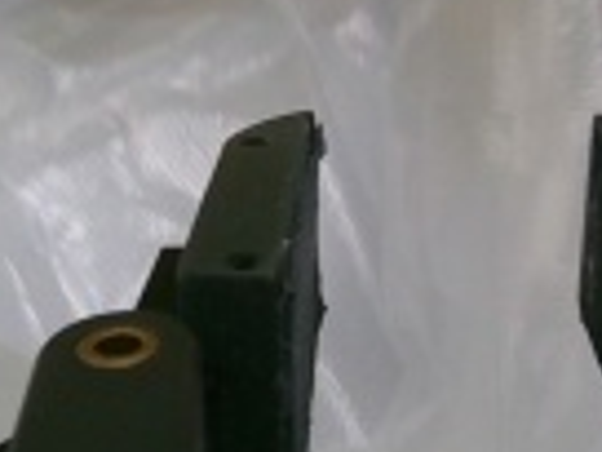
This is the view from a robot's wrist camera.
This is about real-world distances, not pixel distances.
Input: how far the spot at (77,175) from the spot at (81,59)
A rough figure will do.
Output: 1 in
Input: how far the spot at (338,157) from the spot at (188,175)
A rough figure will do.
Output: 1 in
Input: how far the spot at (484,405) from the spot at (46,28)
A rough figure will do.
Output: 4 in
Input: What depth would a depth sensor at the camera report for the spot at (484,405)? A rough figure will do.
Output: 7 in
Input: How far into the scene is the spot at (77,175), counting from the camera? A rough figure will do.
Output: 6 in
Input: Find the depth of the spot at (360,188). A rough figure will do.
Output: 7 in
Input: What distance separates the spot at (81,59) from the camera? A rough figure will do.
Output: 7 in
